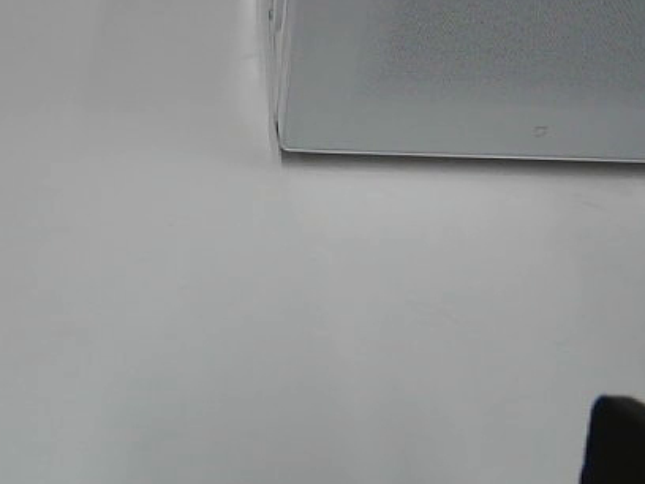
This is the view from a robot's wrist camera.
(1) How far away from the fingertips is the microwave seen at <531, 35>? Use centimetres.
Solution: 38.4 cm
